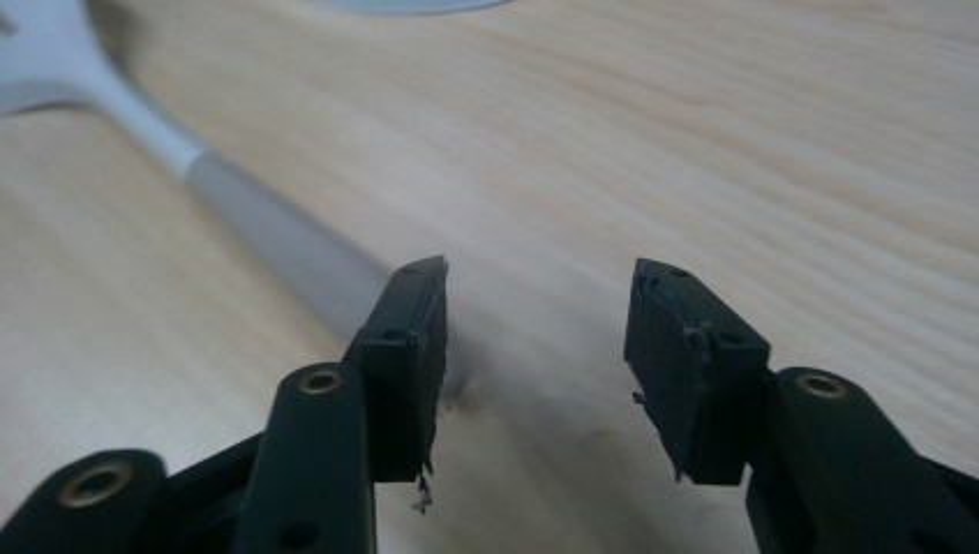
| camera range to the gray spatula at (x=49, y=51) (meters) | 0.208 |
